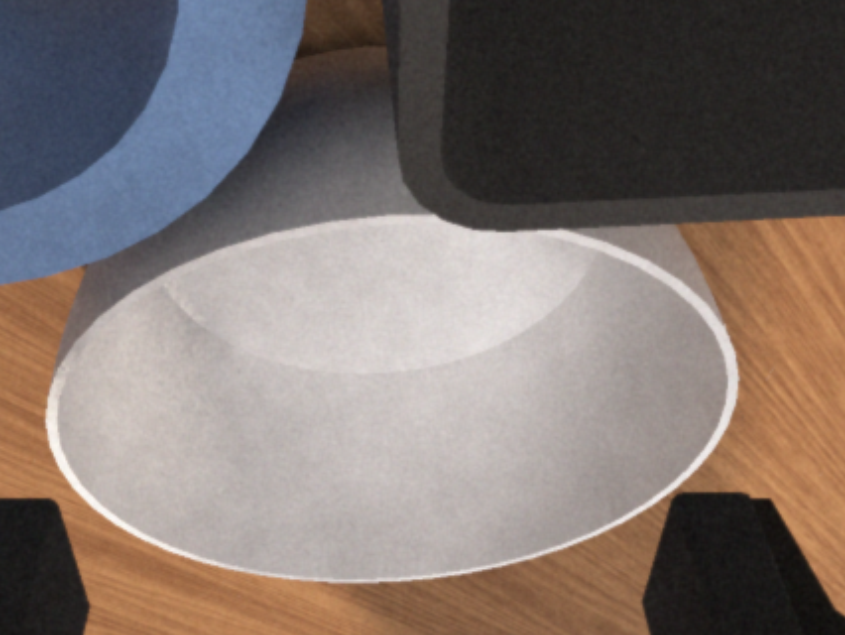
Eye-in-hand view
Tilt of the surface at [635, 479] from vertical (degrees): 2°
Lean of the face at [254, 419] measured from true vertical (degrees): 18°
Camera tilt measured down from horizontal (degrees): 37°
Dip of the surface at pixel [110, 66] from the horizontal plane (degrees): 90°
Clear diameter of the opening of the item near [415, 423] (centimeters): 10.8 cm
